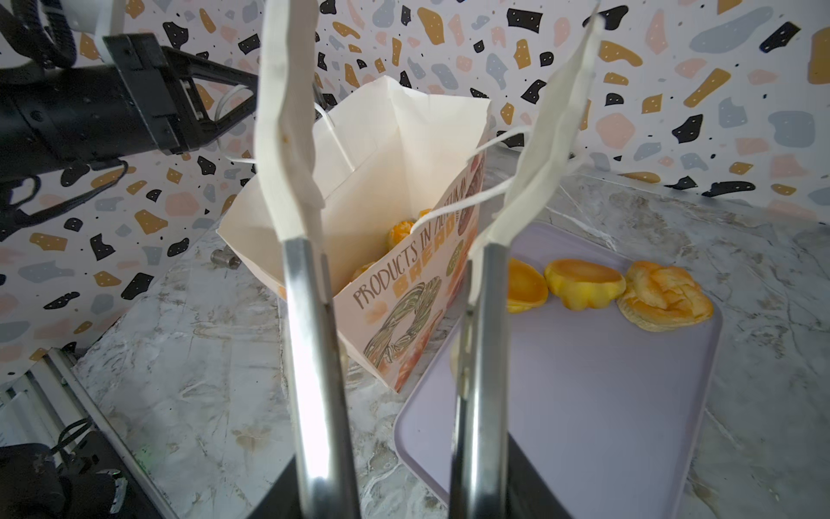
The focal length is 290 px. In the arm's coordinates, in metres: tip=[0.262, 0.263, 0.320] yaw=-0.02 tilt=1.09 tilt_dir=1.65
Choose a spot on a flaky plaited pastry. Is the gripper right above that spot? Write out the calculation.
Flaky plaited pastry: at (664, 299)
Where the gripper would land: (452, 462)
Offset right in the image ≈ 0.271 m
Offset up in the image ≈ 0.148 m
Image right, in the arm's axes = (cos(yaw), sin(yaw)) = (cos(-0.02), sin(-0.02)) = (1.000, -0.020)
Image up, in the arm's axes = (-sin(yaw), cos(yaw)) = (0.020, 1.000)
Move = offset right × image right + offset up × image up = 0.271 × (1.000, -0.020) + 0.148 × (0.020, 1.000) = (0.274, 0.143) m
Goal = tip + move = (0.262, 0.263) + (0.274, 0.143) = (0.536, 0.406) m
Distance to move = √(0.274² + 0.143²) = 0.309 m
Lined up (within 0.02 m)? 0.309 ≥ 0.02, so no
